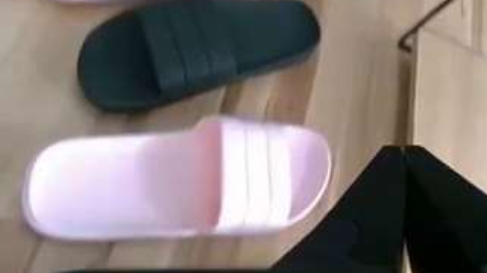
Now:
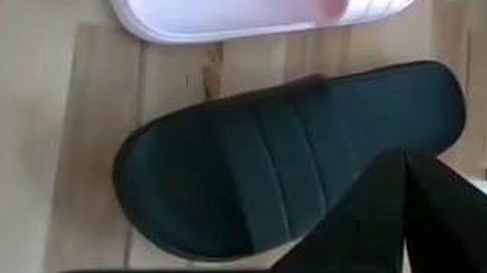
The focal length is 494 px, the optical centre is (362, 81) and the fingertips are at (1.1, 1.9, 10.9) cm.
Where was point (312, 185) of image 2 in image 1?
out of view
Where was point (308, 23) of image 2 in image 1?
[190, 230]
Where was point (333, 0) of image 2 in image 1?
[212, 213]
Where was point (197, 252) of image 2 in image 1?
out of view
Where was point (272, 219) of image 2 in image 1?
out of view
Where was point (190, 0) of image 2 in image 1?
[88, 204]
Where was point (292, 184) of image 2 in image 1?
out of view
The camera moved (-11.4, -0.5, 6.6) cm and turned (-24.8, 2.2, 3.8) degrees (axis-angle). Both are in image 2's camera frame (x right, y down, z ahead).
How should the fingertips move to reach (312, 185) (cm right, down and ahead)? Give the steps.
Same point in image 1: out of view, so can't triangulate
Depth ≈ 29.9 cm
Right of the camera = (x − centre x) × depth / focal length = (312 − 362) × 29.9 / 494 = -3.0 cm
Down from the camera = (y − centre y) × depth / focal length = (185 − 81) × 29.9 / 494 = 6.3 cm
From the fingertips = (right, down, depth) − fingertips = (-3.0, 6.3, 29.9) − (1.1, 1.9, 10.9) = (-4.1, 4.4, 19.0) cm
Would closing now pinch that exact spot? no
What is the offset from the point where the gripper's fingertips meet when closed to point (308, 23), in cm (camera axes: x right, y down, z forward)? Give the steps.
Same point in image 1: (190, 230)
Lens distortion: small
Corrected for the turn = (190, 230) rotated by (24.8, -2.2, -3.8) degrees = (178, 23)
Shift in x = 178 − 308 = -130 px
Pixels from centre = 178 − 362 = -184 px
Depth = (focal length × move right − pixels from centre × move ahead) / shift = (494 × (-11.4) − (-184) × 6.6) / (-130) = (-5631.6 − (-1214.4)) / (-130) = -4417.2 / (-130) = 34.0 cm
Right of the camera = (x − centre x) × depth / focal length = (308 − 362) × 34.0 / 494 = -3.7 cm
Down from the camera = (y − centre y) × depth / focal length = (23 − 81) × 34.0 / 494 = -4.0 cm
From the fingertips = (right, down, depth) − fingertips = (-3.7, -4.0, 34.0) − (1.1, 1.9, 10.9) = (-4.8, -5.9, 23.1) cm
Would closing now pinch that exact spot? no
